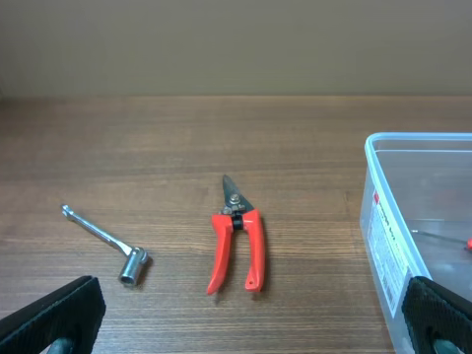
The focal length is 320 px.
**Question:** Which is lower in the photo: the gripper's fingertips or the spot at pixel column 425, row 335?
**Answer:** The spot at pixel column 425, row 335 is lower in the photo.

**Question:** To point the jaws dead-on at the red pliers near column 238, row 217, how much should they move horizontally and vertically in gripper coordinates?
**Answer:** Move 1.8 centimetres left and 11.3 centimetres down.

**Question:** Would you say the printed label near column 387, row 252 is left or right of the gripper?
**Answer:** Right!

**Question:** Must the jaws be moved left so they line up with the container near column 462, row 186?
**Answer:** no

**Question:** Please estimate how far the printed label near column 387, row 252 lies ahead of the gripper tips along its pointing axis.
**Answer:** I'd say 10.0 centimetres.

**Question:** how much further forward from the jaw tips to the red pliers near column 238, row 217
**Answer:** About 21.4 centimetres, forward only.

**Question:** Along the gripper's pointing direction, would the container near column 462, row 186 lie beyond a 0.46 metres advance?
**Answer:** no

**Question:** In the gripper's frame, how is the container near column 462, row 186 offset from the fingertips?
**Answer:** It's 20.1 centimetres right, 7.1 centimetres down and 20.4 centimetres forward.

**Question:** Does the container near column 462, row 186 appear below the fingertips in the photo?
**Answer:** No.

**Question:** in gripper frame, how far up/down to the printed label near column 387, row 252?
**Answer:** Move the gripper 6.7 centimetres down.

